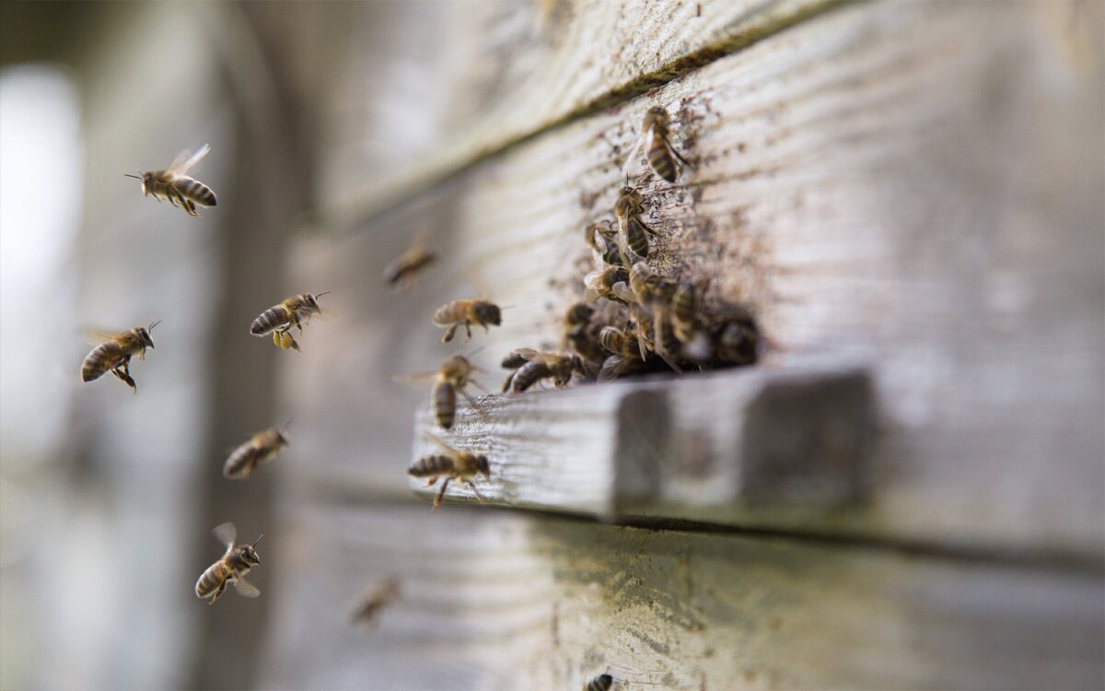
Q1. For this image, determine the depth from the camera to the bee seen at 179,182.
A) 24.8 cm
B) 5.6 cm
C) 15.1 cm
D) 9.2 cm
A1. A

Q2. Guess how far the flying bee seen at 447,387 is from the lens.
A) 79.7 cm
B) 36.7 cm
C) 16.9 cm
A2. C

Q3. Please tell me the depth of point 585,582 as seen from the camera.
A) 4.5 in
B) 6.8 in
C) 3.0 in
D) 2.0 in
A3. B

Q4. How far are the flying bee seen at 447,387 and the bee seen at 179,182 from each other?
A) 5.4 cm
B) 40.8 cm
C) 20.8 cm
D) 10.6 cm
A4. D

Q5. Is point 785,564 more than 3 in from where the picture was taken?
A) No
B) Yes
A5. B

